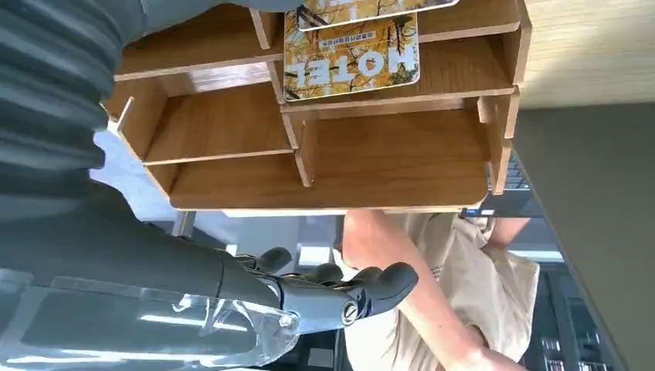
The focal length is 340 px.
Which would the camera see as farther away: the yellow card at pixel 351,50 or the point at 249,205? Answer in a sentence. For the yellow card at pixel 351,50 versus the point at 249,205, the deeper object is the point at 249,205.
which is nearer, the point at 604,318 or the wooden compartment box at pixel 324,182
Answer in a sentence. Of the point at 604,318 and the wooden compartment box at pixel 324,182, the one in front from the camera's view is the point at 604,318.
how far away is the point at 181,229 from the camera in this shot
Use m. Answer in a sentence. From where the picture was taken, the point at 181,229 is about 1.437 meters away.
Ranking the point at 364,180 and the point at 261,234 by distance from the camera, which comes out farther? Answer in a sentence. Of the pair the point at 364,180 and the point at 261,234, the one farther out is the point at 261,234.
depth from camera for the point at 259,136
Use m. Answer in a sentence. Seen from the camera, the point at 259,136 lies at a depth of 0.187 meters.
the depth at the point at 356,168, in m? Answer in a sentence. The estimated depth of the point at 356,168 from the camera is 0.193 meters.
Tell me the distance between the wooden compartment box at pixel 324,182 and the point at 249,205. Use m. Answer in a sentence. From the wooden compartment box at pixel 324,182 to the point at 249,205 it is 0.049 meters.
